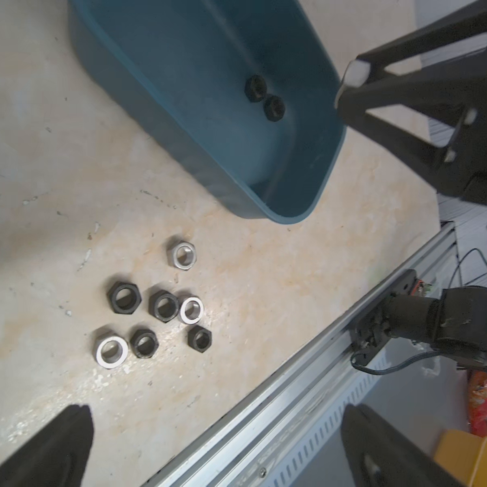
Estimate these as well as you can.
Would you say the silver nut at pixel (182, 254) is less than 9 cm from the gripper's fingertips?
no
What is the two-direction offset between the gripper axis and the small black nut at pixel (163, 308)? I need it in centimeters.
left 4.0 / down 5.9
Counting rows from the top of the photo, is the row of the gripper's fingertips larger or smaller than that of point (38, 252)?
larger
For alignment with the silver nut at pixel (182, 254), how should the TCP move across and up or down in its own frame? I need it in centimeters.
left 2.5 / down 2.4
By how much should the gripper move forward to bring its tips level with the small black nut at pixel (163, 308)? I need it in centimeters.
13.4
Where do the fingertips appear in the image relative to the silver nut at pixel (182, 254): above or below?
below
